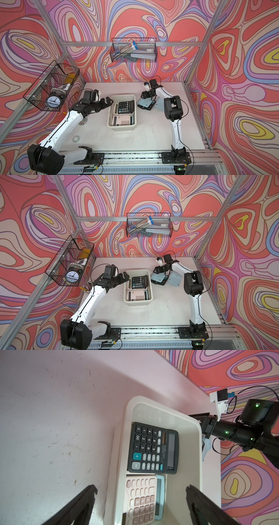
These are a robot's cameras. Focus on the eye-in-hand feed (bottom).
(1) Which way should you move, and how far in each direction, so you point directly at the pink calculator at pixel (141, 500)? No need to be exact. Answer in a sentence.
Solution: To aim the arm at the pink calculator at pixel (141, 500), jog it 5 mm right and 171 mm down.
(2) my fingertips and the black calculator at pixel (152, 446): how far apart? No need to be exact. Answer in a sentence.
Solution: Measured from the fingertips, the black calculator at pixel (152, 446) is 173 mm away.
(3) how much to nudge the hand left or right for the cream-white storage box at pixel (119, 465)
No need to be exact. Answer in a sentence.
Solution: The side offset from the fingertips to the cream-white storage box at pixel (119, 465) works out to 29 mm left.
